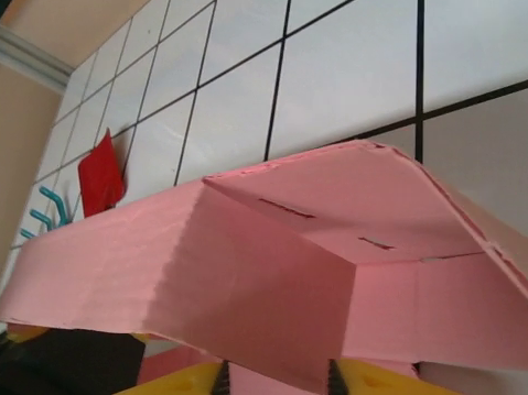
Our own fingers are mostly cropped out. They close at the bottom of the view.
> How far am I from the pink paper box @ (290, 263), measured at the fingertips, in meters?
0.037 m
